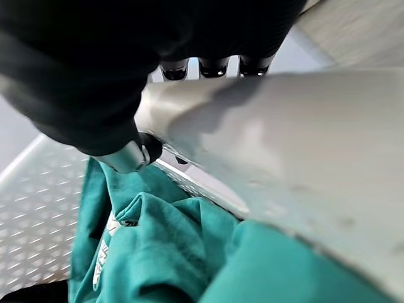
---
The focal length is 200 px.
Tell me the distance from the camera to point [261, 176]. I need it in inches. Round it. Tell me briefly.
Approximately 3 inches.
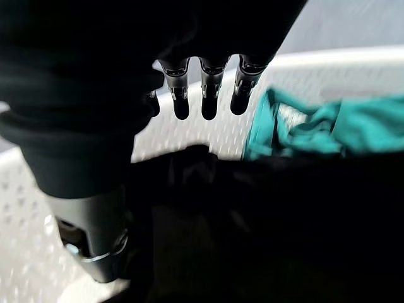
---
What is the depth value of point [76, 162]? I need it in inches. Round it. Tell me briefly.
Roughly 2 inches from the viewpoint.
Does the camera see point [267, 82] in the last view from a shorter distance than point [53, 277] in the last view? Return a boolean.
False
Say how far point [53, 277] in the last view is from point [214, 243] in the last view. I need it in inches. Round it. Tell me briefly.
Close to 6 inches.
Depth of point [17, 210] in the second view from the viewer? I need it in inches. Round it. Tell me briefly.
Maybe 6 inches.
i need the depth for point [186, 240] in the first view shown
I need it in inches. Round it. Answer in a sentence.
That's 4 inches.
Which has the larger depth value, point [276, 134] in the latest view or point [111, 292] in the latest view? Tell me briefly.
Farther: point [276, 134] in the latest view
